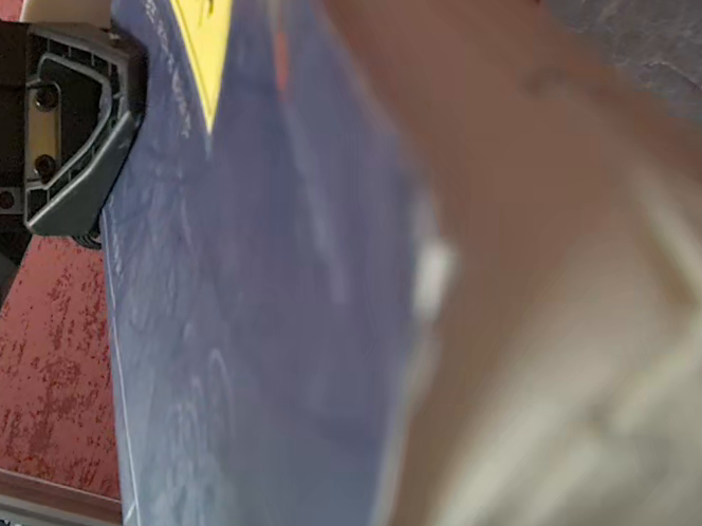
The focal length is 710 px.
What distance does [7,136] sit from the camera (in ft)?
0.73

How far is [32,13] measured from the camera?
23.1 cm

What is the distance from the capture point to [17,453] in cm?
73.3

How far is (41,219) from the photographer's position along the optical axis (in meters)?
0.20
